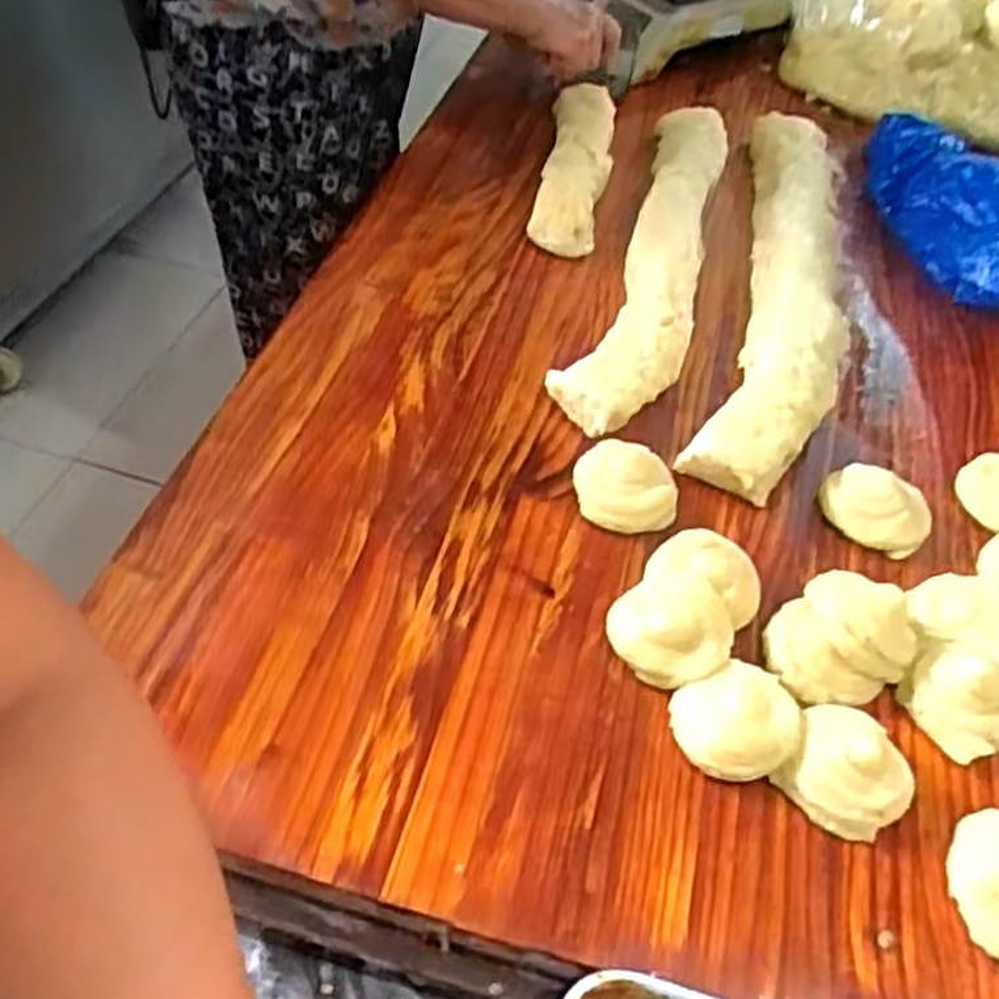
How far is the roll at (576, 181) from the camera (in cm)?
106.0
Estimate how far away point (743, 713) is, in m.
0.604
